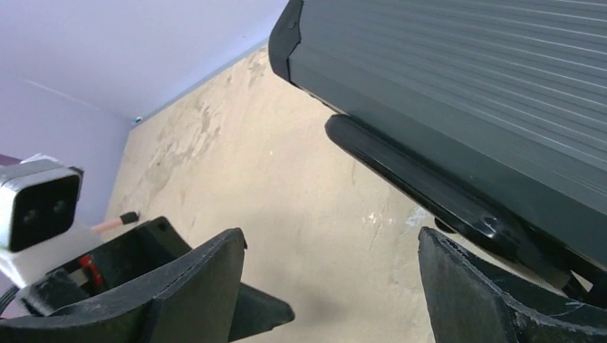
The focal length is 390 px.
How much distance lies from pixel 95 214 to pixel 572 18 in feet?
3.034

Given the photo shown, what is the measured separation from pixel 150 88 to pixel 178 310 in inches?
29.98

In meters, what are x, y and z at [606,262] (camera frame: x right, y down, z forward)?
(0.082, 0.025, 0.098)

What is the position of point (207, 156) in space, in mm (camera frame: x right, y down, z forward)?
(-133, -21, 560)

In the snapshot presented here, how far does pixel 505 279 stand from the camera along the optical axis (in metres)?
0.091

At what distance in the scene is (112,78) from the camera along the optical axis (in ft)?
2.506

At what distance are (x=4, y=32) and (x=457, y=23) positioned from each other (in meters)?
0.776

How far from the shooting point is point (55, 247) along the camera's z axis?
0.243 m

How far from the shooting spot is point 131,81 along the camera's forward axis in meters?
0.766

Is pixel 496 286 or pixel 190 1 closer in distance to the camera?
pixel 496 286

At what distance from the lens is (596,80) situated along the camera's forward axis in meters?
0.110

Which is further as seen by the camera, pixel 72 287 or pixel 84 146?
pixel 84 146

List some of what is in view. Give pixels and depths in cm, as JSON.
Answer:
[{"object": "closed briefcase", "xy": [529, 75], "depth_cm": 12.6}]

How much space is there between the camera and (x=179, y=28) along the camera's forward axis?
59.0 cm

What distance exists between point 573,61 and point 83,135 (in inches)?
36.85

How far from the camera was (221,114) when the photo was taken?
0.568 m

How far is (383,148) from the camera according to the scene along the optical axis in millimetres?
165

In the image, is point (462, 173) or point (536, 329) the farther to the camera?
point (462, 173)
